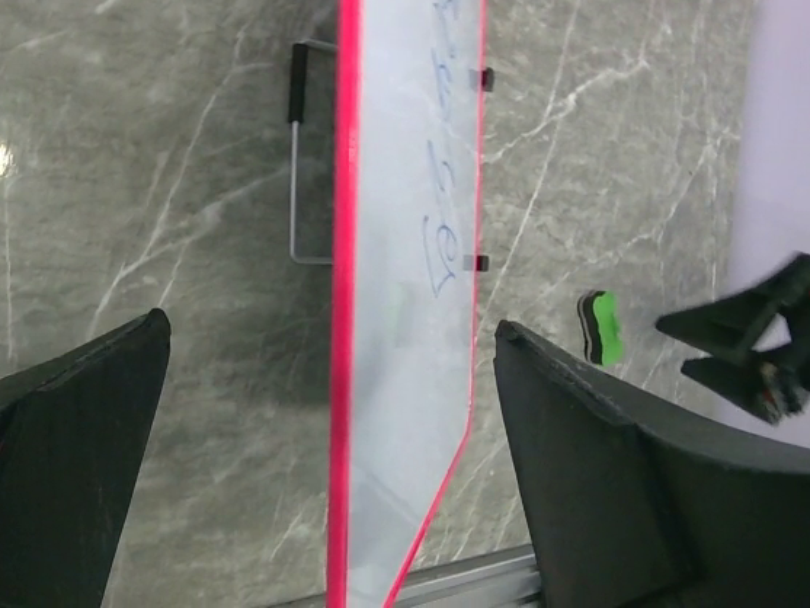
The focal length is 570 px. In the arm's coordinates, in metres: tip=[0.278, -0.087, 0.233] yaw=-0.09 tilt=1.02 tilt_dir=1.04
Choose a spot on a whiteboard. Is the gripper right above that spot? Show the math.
Whiteboard: pixel (410, 5)
Spot straight below the gripper: (126, 289)
Offset right in the image: about 0.073 m
Offset up in the image: about 0.125 m
Image right, in the arm's axes = (cos(yaw), sin(yaw)) = (cos(-0.09), sin(-0.09)) = (0.996, -0.090)
Image up, in the arm's axes = (-sin(yaw), cos(yaw)) = (0.090, 0.996)
Move = offset right * image right + offset up * image up = 0.073 * (0.996, -0.090) + 0.125 * (0.090, 0.996) = (0.084, 0.118) m
Goal = tip + move = (0.278, -0.087) + (0.084, 0.118) = (0.362, 0.031) m
Distance to move = sqrt(0.084^2 + 0.118^2) = 0.145 m
Lined up (within 0.02 m)? 0.145 >= 0.02, so no
